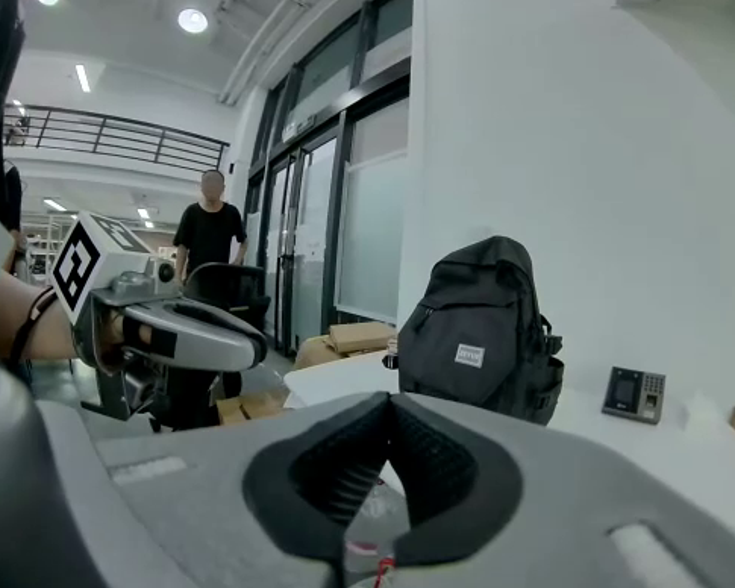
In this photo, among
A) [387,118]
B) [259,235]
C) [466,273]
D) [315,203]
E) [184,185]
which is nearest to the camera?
[466,273]

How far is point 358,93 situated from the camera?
158.1 centimetres

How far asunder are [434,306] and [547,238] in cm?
56.5

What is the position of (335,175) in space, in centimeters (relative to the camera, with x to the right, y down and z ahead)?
(-28.0, -100.7, 180.0)

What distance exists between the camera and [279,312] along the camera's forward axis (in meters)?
2.490

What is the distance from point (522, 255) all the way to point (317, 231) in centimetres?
193.8

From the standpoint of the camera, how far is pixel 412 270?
1.014 meters

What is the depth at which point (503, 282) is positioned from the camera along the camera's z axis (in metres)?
0.363

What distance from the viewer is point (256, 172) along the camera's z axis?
10.139ft

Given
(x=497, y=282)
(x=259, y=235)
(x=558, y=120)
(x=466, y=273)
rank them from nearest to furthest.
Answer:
(x=497, y=282)
(x=466, y=273)
(x=558, y=120)
(x=259, y=235)

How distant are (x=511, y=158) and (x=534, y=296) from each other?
724 mm

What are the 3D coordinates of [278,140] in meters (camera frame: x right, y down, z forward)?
(-1.350, -2.245, 2.876)

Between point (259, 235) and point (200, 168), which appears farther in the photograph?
point (200, 168)

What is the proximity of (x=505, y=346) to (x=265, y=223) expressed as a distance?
314.3 cm

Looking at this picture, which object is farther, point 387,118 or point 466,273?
point 387,118

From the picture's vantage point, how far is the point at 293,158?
2367 millimetres

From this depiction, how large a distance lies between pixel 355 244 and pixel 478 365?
5.098 feet

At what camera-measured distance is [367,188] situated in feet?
5.531

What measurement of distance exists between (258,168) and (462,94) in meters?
3.253

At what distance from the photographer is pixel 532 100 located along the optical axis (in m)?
0.607

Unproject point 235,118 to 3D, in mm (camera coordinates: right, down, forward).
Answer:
(-2878, -3672, 3782)

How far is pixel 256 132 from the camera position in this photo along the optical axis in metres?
3.311
